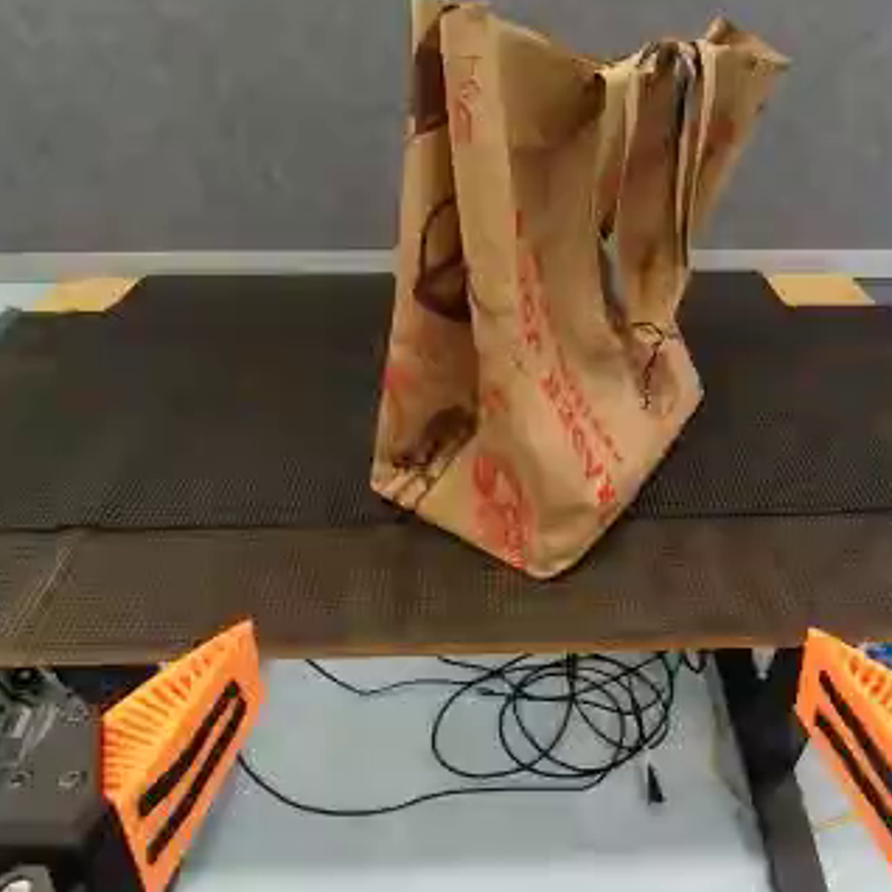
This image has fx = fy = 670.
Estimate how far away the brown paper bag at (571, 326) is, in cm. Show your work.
Actual size: about 31.4 cm
Edges: (547, 576), (597, 63)
Apparent size = sqrt((597 - 547)^2 + (576 - 63)^2) = 515 px
Distance = focal length * actual size / apparent size = 670 * 31.4 / 515 = 40.9 cm
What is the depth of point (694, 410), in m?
0.675
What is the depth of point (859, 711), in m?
0.148
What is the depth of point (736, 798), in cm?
104.0
